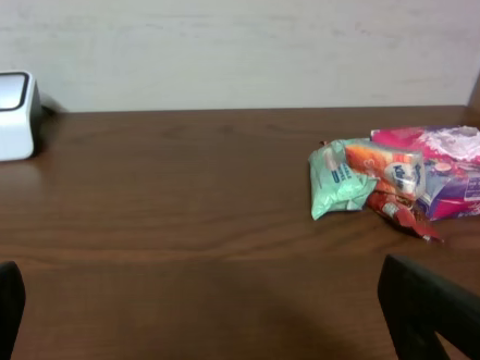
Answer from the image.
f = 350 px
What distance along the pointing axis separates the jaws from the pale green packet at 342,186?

25.6 centimeters

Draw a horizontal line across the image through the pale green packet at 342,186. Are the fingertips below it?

yes

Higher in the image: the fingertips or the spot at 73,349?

the fingertips

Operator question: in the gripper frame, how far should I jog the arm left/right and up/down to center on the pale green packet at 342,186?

15.3 centimeters to the right, 10.5 centimeters down

